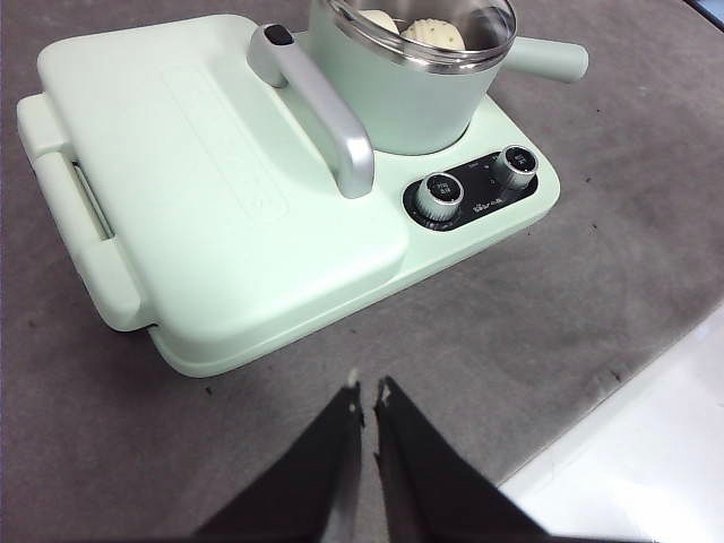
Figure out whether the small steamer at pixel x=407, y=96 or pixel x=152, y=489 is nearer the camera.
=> Pixel x=152, y=489
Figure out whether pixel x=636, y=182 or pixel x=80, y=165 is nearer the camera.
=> Pixel x=80, y=165
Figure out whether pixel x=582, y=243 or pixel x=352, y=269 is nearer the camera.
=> Pixel x=352, y=269
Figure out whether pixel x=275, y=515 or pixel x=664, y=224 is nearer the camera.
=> Pixel x=275, y=515
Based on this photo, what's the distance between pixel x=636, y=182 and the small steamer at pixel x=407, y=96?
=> About 330mm
